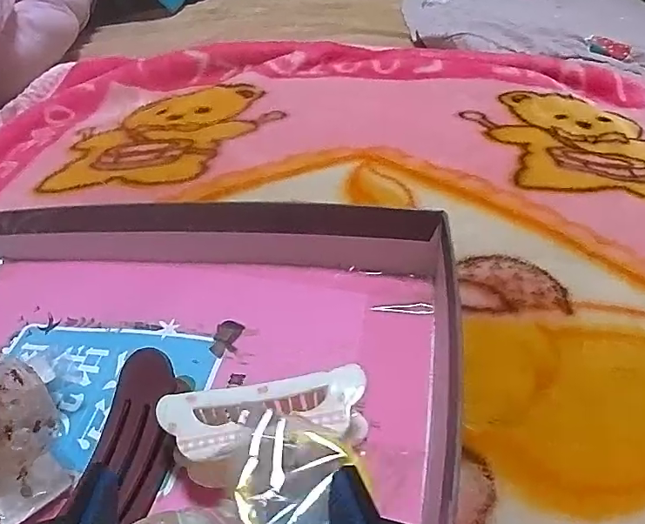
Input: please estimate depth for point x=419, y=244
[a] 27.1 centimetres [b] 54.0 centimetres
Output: a
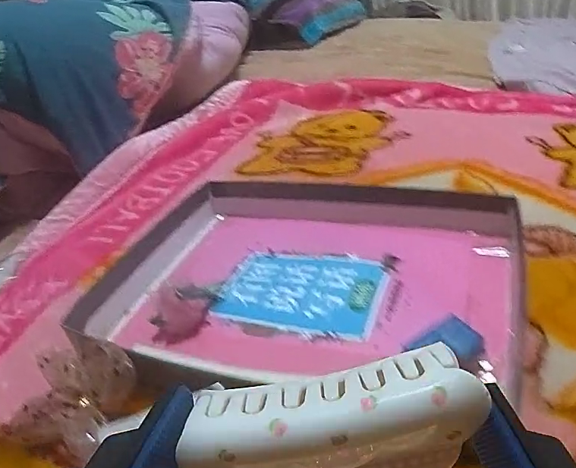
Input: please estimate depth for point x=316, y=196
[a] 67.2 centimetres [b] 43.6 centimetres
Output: b
